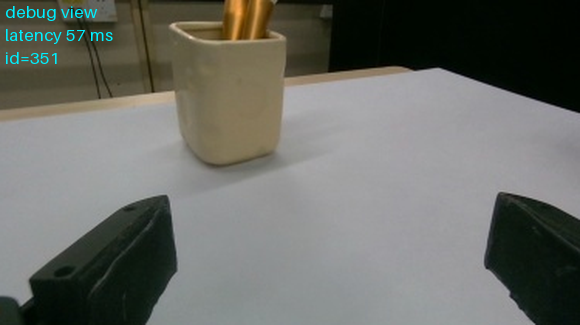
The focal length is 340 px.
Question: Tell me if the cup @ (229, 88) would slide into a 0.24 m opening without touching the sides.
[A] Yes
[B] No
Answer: A

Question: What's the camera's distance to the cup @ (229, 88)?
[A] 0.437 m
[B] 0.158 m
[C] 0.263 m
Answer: C

